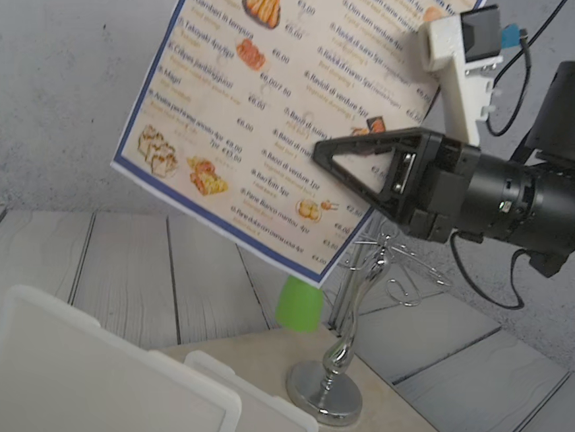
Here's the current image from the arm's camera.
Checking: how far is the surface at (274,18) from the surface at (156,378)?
approx. 26.1 centimeters
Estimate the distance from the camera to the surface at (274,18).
approx. 31.0 centimeters
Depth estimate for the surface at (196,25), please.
approx. 31.1 centimeters
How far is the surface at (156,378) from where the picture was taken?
approx. 32.7 centimeters
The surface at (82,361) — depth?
approx. 33.4 centimeters
